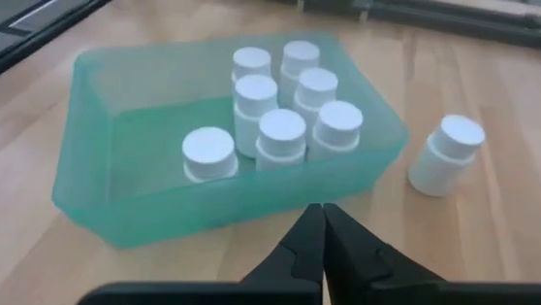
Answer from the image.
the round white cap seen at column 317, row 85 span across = 33 mm
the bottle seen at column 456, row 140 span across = 38 mm
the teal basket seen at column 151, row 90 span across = 256 mm
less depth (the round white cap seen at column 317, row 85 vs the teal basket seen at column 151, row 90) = the round white cap
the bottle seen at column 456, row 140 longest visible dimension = 75 mm
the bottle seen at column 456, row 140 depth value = 251 mm
